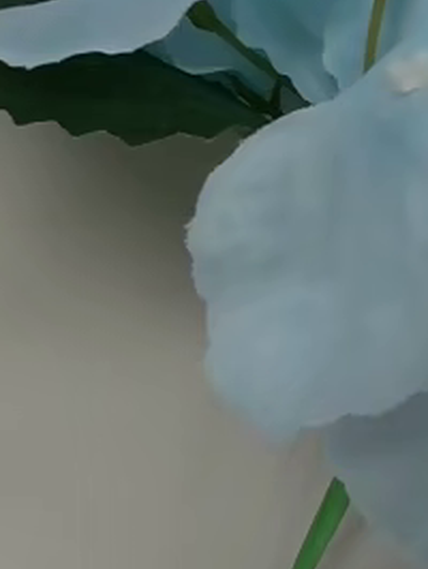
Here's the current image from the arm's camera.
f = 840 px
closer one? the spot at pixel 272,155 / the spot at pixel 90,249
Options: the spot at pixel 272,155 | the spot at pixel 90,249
the spot at pixel 272,155
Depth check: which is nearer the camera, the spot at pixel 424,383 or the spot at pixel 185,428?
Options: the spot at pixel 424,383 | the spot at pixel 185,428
the spot at pixel 424,383
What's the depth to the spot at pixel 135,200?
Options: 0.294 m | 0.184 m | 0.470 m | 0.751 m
0.184 m
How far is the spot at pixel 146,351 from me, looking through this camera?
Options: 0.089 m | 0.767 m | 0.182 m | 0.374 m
0.182 m
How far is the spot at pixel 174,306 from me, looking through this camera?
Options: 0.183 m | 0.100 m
0.183 m
